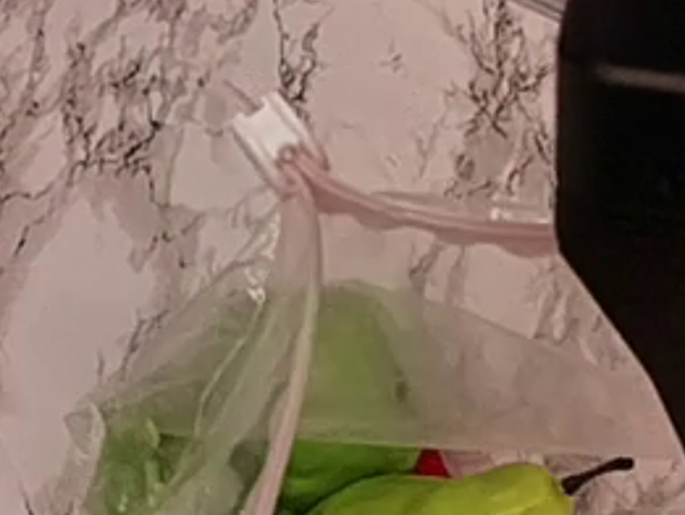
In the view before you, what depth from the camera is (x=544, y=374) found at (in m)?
0.46

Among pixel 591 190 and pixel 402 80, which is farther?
pixel 402 80

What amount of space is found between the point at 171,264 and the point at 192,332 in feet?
0.11

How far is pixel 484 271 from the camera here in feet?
1.54

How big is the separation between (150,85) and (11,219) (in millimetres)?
100

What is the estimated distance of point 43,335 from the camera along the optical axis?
0.36m

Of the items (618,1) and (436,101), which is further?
(436,101)

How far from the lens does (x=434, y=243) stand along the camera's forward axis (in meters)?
0.46

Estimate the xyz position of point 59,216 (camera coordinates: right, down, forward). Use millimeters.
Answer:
(-125, -18, 385)

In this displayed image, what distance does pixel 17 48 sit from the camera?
40.8 centimetres

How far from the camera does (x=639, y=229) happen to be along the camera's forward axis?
0.268 feet

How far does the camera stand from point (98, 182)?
0.40m

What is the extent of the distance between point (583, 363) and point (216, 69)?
0.810 feet

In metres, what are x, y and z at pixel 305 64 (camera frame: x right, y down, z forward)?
(-0.020, -0.102, 0.474)

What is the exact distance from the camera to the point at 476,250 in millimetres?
471

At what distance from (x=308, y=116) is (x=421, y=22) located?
111 millimetres

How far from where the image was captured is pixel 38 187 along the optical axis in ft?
1.27

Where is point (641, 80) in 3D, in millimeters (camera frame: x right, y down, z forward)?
(24, -15, 70)

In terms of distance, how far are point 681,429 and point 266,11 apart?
0.38 metres

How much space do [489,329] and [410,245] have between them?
0.06 meters
